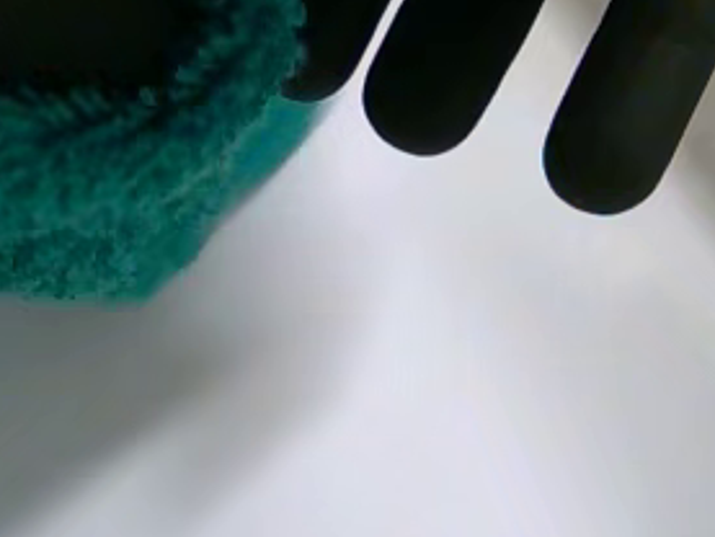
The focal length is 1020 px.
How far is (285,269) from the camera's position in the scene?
24.9cm

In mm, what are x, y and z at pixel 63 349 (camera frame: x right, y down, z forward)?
(-53, 15, 182)

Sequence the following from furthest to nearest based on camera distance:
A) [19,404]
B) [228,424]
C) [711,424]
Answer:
1. [711,424]
2. [228,424]
3. [19,404]

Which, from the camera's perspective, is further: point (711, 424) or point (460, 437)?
point (711, 424)

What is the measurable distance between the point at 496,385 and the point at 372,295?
2.03 inches

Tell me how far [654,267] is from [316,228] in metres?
0.267

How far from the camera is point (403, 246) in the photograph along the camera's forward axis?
11.82 inches

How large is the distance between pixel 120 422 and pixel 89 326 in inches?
0.75

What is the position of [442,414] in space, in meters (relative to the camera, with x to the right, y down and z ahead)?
(0.022, 0.037, 0.269)

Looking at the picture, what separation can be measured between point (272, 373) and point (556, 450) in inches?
4.54

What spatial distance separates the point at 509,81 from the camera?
1.519 feet

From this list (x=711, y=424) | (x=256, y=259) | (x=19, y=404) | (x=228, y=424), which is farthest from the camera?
(x=711, y=424)

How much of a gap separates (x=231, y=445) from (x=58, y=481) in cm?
4.3

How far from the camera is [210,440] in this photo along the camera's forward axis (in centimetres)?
19.9

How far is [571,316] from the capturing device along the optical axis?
371mm

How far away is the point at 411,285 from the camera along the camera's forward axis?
29.3 cm

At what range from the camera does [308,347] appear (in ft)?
0.786

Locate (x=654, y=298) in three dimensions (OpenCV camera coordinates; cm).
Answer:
(13.0, 1.2, 45.9)

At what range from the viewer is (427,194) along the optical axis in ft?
1.091

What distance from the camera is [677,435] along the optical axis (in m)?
0.388

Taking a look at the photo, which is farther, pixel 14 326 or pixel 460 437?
pixel 460 437

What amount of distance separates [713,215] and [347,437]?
1.498 ft
